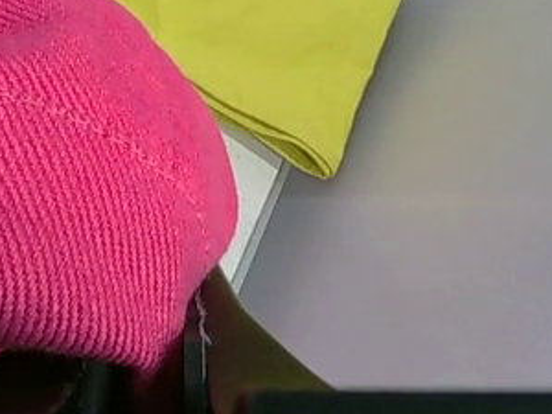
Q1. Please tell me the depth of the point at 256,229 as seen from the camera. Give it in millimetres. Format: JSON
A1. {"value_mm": 613}

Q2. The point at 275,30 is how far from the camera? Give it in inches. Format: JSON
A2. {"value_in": 22.6}

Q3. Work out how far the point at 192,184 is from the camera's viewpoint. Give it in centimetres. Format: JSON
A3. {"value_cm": 10.3}

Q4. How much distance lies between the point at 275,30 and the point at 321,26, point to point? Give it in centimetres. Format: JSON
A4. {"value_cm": 4.5}

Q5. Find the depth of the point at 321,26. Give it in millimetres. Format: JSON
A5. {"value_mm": 597}

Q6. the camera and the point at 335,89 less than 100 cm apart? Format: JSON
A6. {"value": true}

